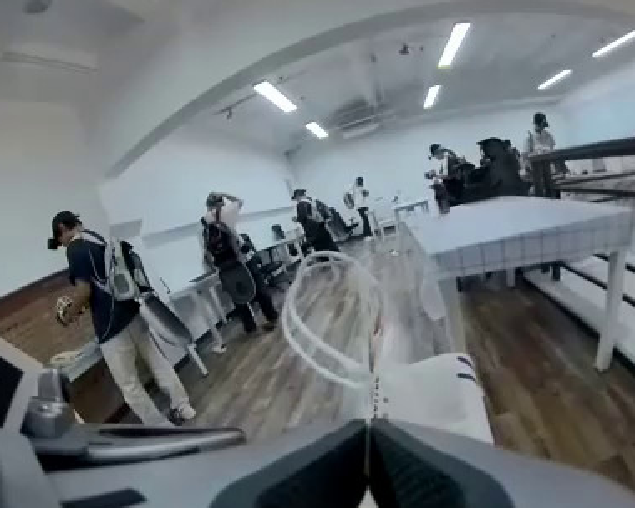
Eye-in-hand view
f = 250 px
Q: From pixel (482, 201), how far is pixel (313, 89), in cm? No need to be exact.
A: 387
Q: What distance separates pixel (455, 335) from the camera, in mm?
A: 760
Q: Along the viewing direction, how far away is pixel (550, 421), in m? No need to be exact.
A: 0.57
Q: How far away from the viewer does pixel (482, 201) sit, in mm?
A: 1588
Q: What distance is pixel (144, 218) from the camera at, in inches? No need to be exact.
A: 109
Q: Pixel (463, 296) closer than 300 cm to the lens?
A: yes
